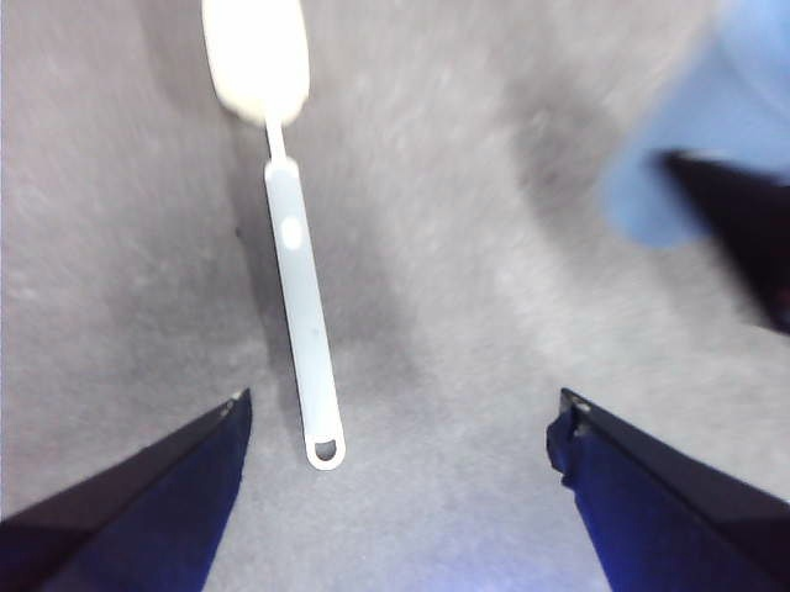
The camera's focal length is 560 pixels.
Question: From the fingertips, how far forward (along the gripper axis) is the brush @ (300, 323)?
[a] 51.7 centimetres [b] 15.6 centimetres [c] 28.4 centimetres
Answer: [b]

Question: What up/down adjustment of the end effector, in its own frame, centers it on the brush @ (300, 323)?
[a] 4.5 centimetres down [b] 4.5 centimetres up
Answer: [a]

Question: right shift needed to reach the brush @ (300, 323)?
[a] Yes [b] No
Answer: [b]

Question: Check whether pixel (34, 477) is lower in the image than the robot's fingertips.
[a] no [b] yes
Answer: [b]

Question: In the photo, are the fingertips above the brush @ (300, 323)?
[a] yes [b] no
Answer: [b]

